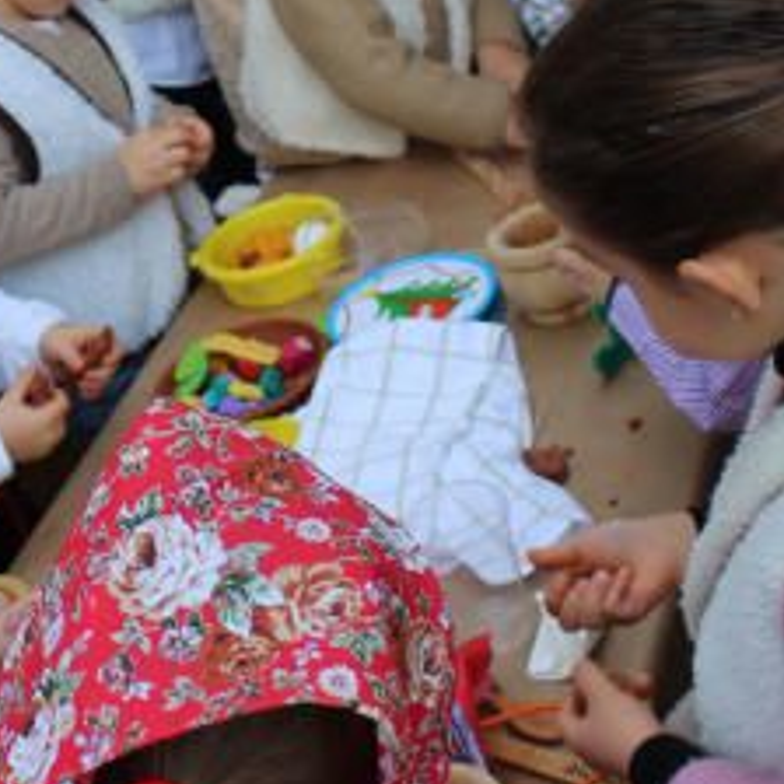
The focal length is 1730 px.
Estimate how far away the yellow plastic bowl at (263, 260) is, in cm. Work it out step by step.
Opposite edges: (195, 255), (351, 254)
True span ≈ 25.0 cm
Span in pixels = √((351 − 195)² + (255 − 254)²) = 156 px
Distance from the camera = focal length × true span / span in pixels = 1730 × 25.0 / 156 = 277.2 cm
